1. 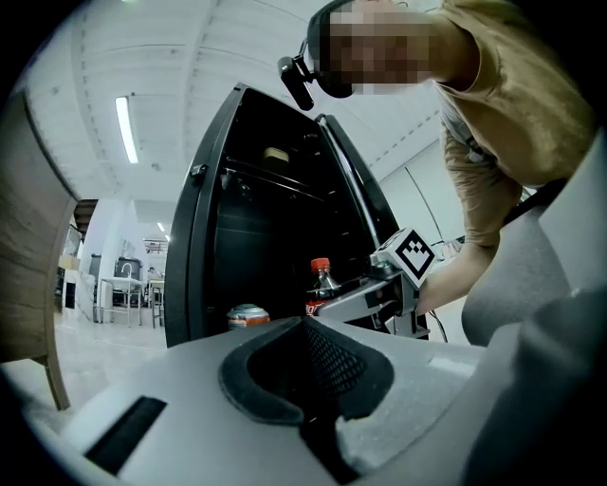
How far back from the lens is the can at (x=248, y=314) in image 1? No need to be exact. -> 17 centimeters
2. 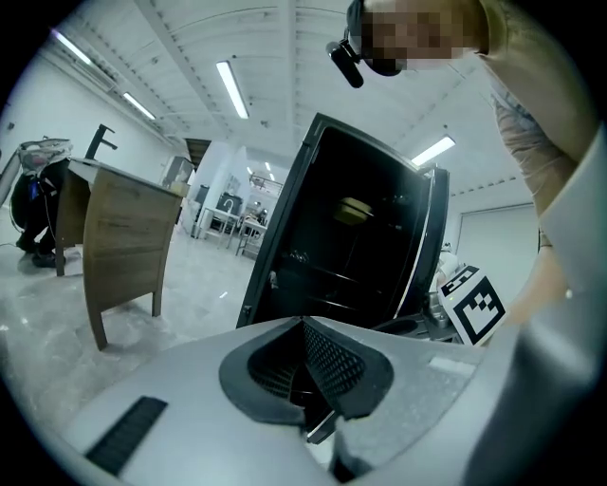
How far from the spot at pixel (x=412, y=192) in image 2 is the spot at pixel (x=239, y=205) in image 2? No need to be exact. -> 403 centimeters
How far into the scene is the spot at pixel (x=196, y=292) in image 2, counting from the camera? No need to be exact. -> 109 centimeters
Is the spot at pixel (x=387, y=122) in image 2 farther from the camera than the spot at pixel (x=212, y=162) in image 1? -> yes
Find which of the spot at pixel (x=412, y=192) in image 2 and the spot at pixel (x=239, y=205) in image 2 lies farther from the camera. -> the spot at pixel (x=239, y=205) in image 2
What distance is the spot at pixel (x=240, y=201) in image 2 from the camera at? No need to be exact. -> 370 centimeters
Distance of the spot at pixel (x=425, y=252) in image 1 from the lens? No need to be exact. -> 16 centimeters
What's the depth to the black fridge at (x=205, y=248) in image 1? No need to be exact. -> 12 centimeters
